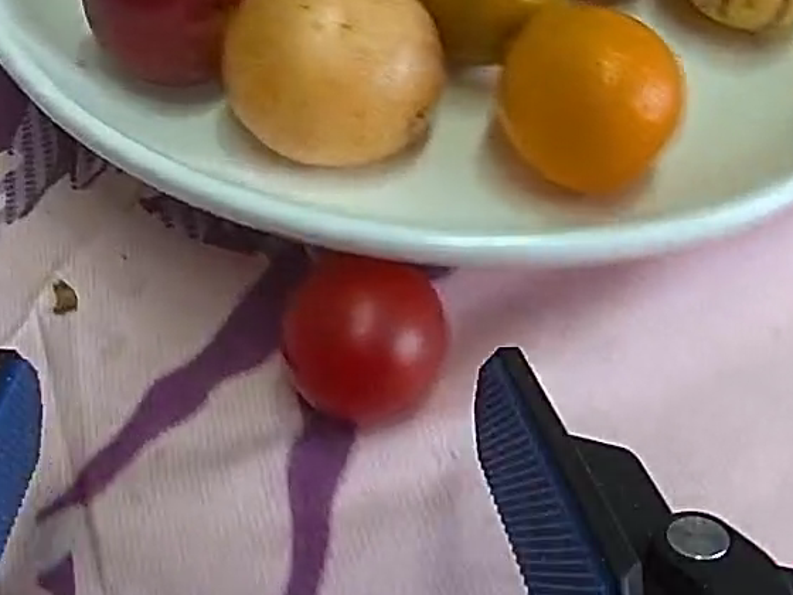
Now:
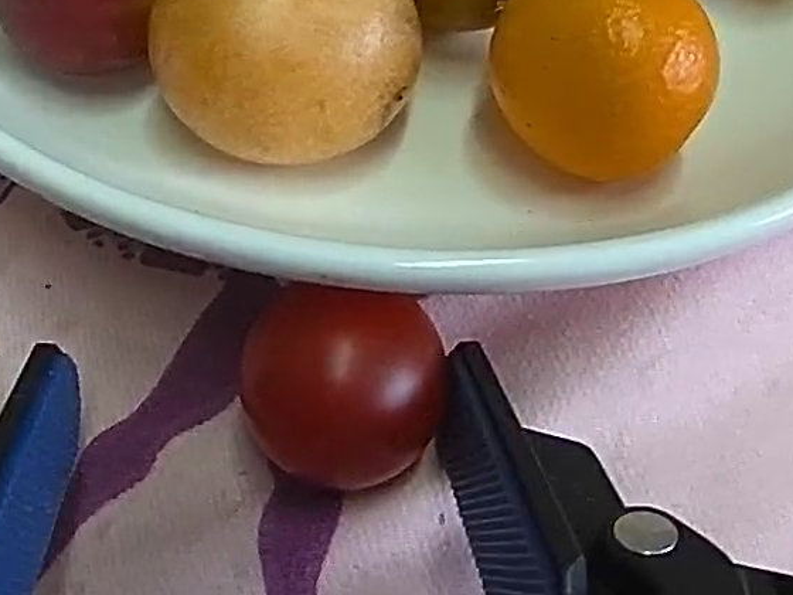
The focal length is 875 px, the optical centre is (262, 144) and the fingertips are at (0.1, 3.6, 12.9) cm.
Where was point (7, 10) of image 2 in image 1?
[105, 28]
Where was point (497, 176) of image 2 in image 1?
[499, 180]
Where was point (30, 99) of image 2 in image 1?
[120, 101]
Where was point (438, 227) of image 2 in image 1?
[447, 216]
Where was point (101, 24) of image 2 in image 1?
[183, 43]
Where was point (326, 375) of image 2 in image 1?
[350, 330]
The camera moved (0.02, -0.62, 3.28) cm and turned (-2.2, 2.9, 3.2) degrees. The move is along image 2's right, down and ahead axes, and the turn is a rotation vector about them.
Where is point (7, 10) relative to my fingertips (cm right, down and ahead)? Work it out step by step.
In image 1: (105, 28)
Lens distortion: too large to triangulate
Depth by eye ≈ 14.8 cm
Right of the camera ≈ -4.5 cm
Down from the camera ≈ -2.4 cm
Offset = (right, down, depth) − fingertips = (-4.5, -2.4, 14.8) − (0.1, 3.6, 12.9) = (-4.6, -6.0, 1.9) cm
Between the fingers? no
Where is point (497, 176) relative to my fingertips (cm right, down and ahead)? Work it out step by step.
In image 1: (499, 180)
Lens distortion: small
With the camera's turn undone = (499, 180) rotated by (2.2, -2.9, -3.2) degrees = (453, 134)
Parallax in x = 453 − 497 = -44 px
Pixels from centre = 453 − 262 = 191 px
Depth = (focal length × move right − pixels from centre × move ahead) / parallax = (875 × 0.02 − 191 × 3.28) / (-44) = (17.5 − 626.48) / (-44) = -608.98 / (-44) = 13.8 cm
Right of the camera = (x − centre x) × depth / focal length = (497 − 262) × 13.8 / 875 = 3.7 cm
Down from the camera = (y − centre y) × depth / focal length = (176 − 144) × 13.8 / 875 = 0.5 cm
Offset = (right, down, depth) − fingertips = (3.7, 0.5, 13.8) − (0.1, 3.6, 12.9) = (3.6, -3.1, 0.9) cm
Between the fingers? no
